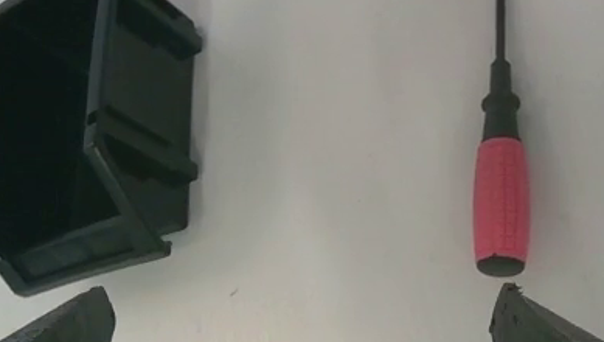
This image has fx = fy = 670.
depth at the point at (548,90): 27.8 cm.
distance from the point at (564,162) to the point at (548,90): 3.3 cm.
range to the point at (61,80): 45.1 cm.
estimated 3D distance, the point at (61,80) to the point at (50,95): 1.5 cm.
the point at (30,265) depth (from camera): 36.6 cm.
